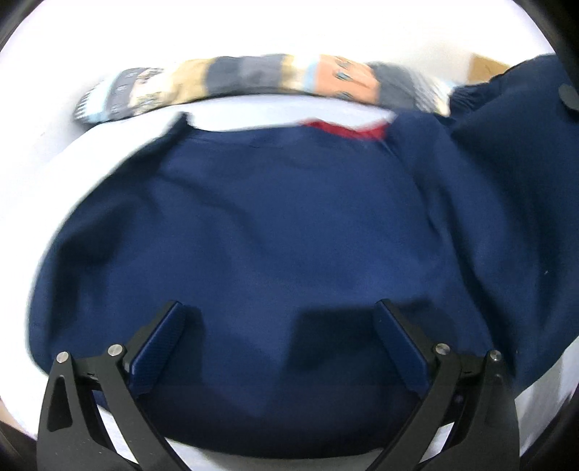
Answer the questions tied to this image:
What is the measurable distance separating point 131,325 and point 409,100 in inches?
27.63

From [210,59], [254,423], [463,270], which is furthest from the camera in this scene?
[210,59]

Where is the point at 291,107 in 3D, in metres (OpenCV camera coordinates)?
(0.025, -0.274, 0.417)

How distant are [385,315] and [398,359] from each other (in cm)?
2.3

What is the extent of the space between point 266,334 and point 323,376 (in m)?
0.03

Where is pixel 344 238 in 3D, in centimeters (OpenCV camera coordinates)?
(3.7, 0.1, 12.5)

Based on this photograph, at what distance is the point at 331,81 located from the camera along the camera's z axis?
1.534ft

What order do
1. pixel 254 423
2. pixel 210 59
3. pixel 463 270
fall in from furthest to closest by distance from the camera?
pixel 210 59
pixel 463 270
pixel 254 423

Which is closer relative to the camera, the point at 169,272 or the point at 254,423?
the point at 254,423

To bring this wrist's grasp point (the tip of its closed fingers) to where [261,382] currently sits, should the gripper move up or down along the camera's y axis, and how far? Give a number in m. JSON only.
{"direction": "down", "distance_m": 0.030}

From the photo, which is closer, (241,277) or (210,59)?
(241,277)

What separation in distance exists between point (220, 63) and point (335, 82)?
0.32m

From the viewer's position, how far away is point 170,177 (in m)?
0.16

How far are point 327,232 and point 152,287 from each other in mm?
107

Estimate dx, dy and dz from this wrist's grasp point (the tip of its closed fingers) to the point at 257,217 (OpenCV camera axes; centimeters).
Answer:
(-1.4, -4.6, 0.4)

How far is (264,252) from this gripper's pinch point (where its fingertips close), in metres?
0.03

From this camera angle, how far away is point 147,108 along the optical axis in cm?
51.8

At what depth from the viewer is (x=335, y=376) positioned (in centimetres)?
8.4

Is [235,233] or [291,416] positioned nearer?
[291,416]

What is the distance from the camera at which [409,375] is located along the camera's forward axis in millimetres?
62

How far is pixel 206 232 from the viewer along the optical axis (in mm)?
128

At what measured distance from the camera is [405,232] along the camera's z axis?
0.13 m

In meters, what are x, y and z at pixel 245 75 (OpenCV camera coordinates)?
(-0.092, -0.430, 0.475)

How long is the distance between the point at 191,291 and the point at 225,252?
0.03 meters

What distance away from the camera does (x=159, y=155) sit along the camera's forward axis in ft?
0.60

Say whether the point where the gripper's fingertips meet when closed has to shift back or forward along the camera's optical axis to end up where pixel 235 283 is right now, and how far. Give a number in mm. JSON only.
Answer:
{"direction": "back", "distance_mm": 21}

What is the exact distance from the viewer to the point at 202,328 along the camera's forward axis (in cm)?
9.8
